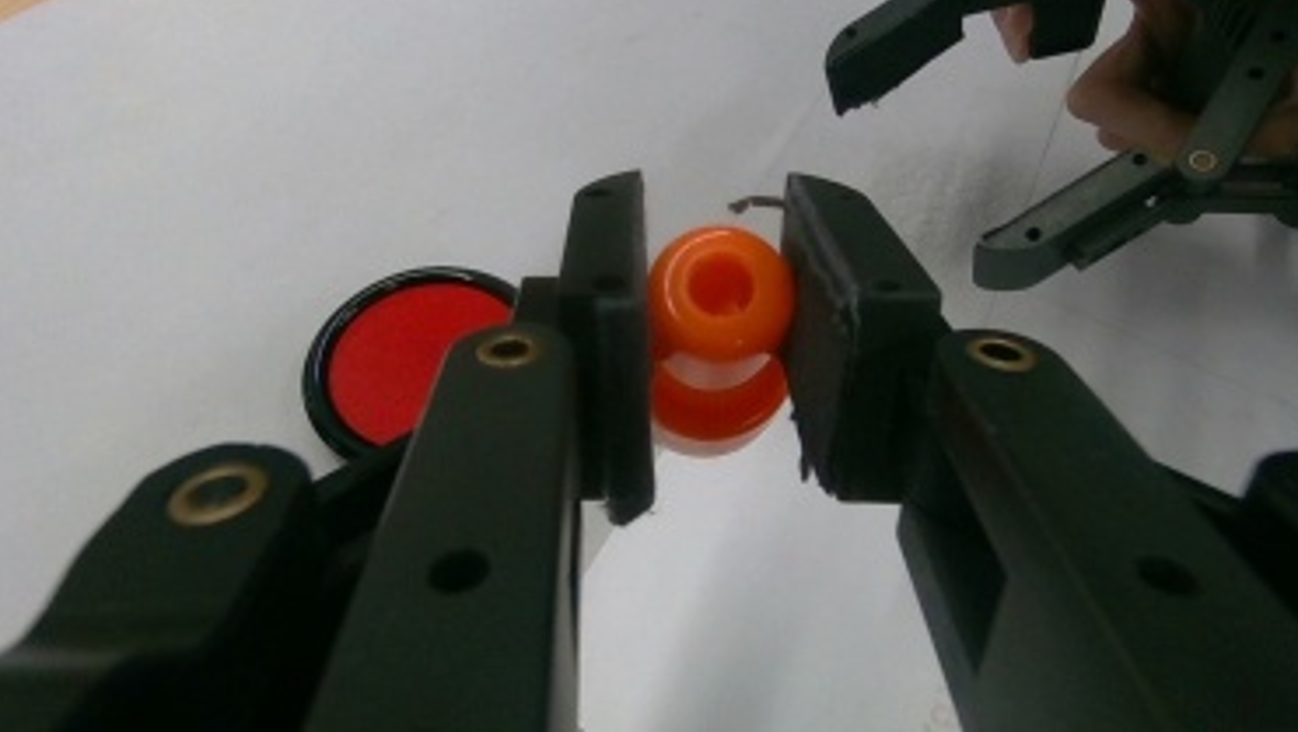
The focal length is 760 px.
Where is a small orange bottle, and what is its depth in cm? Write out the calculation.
Position in the image: (718, 285)
Edge pixels: (720, 229), (720, 453)
Size in pixels = 453 − 229 = 224 px
Physical size ≈ 3.3 cm
Depth = focal length × physical size ÷ size in pixels = 760 × 3.3 ÷ 224 = 11.2 cm
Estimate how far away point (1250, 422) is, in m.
0.240
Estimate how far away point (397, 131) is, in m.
0.284
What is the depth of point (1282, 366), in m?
0.255
